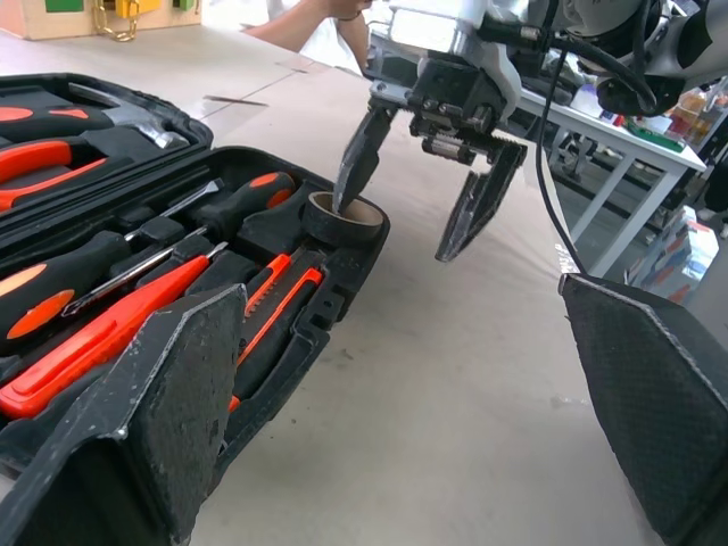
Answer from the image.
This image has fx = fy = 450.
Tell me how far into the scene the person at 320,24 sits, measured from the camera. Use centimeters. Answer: About 90.8 cm from the camera.
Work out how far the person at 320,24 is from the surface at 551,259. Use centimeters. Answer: 75.3 cm
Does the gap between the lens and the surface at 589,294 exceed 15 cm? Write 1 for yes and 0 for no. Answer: 0
